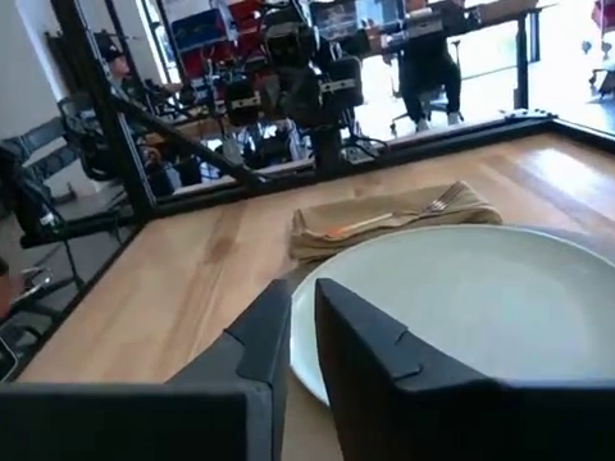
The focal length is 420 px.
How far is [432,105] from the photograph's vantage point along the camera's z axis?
333.6 cm

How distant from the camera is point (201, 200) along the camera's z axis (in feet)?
2.542

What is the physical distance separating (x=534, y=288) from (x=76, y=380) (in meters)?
0.420

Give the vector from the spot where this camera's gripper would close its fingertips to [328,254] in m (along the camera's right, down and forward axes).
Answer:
(0.021, 0.008, 0.371)

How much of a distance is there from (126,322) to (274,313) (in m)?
0.434

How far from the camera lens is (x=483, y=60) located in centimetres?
363.5

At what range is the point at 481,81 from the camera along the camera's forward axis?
368.3 centimetres

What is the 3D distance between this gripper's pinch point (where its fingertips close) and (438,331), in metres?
0.253

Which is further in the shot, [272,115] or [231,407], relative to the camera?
[272,115]

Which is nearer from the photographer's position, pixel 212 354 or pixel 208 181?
pixel 212 354

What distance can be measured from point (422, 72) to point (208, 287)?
3219mm

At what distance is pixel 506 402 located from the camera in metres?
0.036

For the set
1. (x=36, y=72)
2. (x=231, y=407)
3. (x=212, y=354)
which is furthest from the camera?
(x=36, y=72)

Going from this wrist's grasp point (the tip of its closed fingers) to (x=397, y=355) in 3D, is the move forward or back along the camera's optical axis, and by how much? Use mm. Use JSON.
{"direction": "back", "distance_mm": 42}

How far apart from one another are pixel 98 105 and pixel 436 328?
644 mm

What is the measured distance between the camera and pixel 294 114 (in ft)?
1.735

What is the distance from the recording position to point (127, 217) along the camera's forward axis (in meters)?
0.782

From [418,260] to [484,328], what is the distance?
0.375ft

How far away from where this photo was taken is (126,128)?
0.716 meters

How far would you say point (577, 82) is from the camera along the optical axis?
12.115 feet

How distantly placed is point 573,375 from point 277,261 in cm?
31.9

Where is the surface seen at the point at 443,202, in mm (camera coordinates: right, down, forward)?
(162, -33, 513)

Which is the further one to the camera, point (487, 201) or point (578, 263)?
point (487, 201)

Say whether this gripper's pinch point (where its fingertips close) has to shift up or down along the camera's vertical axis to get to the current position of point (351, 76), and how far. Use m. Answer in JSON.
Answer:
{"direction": "up", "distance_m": 0.217}

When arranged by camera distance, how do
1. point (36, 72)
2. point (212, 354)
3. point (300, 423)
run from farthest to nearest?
point (36, 72), point (300, 423), point (212, 354)

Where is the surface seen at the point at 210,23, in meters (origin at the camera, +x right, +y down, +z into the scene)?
(-0.706, -1.505, 2.979)

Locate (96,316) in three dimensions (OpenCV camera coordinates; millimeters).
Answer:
(-255, 105, 485)
